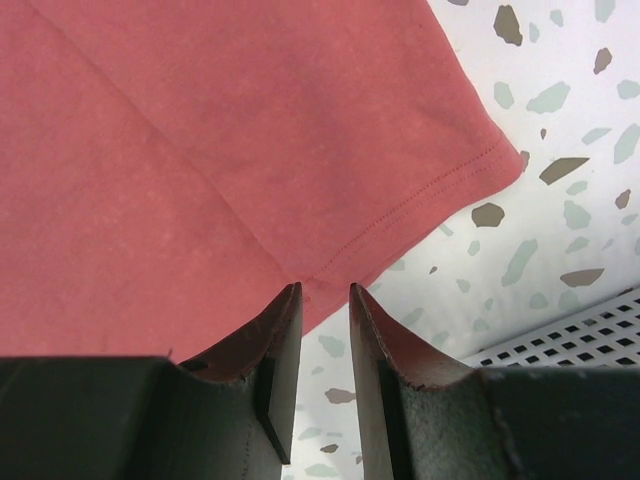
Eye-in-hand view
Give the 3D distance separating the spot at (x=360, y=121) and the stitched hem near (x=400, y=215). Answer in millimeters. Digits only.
51

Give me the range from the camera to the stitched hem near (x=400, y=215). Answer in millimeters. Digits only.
201

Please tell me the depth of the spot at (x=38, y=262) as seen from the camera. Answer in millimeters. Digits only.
197

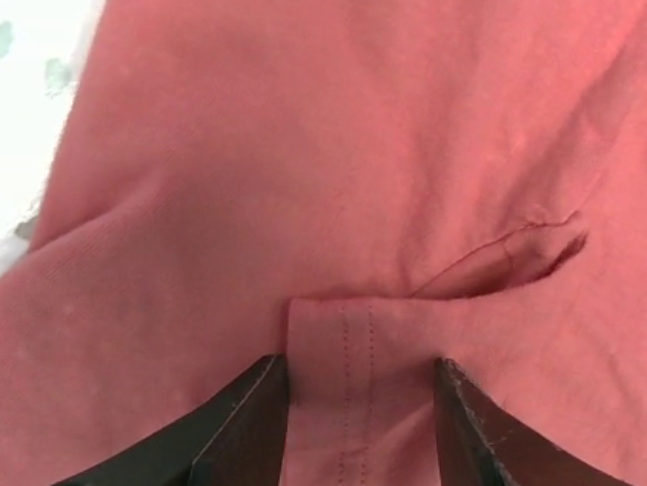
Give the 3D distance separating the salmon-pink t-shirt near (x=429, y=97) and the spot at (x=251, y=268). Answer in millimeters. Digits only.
58

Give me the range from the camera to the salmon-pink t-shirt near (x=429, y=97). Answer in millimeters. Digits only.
142

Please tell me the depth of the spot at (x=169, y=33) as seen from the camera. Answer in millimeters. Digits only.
126

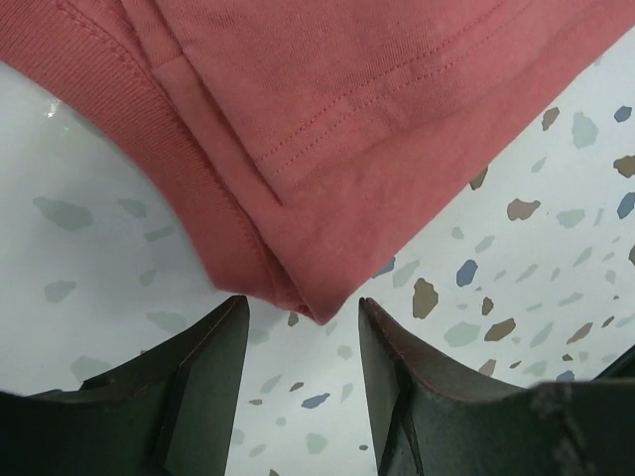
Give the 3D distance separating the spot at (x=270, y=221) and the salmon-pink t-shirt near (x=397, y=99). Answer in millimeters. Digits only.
58

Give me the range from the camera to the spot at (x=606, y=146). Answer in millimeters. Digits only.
183

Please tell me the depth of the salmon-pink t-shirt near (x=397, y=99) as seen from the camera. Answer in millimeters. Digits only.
126

